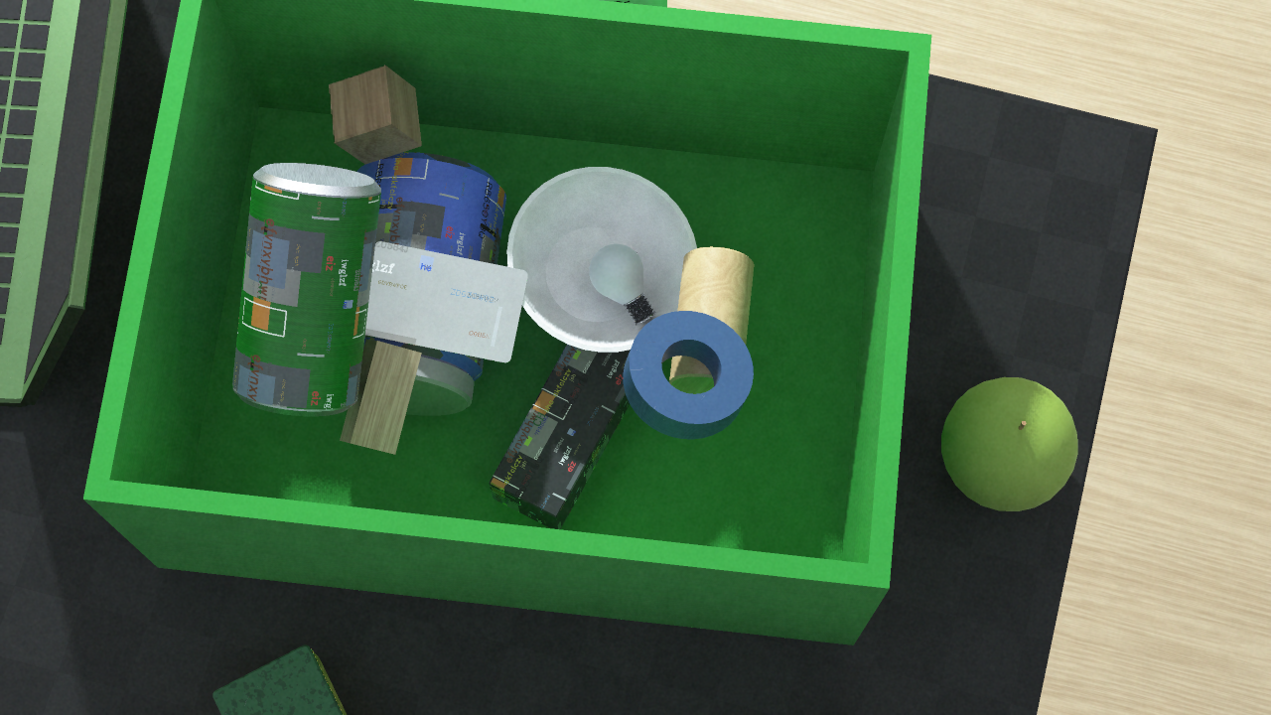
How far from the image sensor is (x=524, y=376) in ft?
4.006

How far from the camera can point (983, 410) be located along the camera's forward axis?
115.1 centimetres

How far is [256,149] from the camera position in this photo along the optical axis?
1.263 metres

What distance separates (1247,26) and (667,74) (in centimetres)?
134.2

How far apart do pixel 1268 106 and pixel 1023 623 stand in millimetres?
1271

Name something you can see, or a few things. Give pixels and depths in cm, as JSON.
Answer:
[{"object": "card", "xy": [445, 302], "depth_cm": 114.0}, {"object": "bulb", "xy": [621, 279], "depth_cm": 115.4}]

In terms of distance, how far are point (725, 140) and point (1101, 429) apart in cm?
104.8

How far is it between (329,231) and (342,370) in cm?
7.6

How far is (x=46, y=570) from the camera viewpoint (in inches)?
46.81

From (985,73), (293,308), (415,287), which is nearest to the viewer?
(293,308)

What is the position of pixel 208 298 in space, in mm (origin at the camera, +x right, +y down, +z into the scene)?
(-246, -34, 1194)

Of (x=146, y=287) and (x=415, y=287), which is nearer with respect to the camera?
(x=146, y=287)

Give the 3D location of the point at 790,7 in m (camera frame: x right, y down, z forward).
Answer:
(0.173, -0.390, 2.315)

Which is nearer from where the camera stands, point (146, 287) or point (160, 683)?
point (146, 287)

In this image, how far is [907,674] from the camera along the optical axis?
1173 mm

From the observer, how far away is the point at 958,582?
1.188m

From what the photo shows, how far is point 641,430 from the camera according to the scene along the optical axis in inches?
47.70

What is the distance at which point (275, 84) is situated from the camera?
1237 millimetres
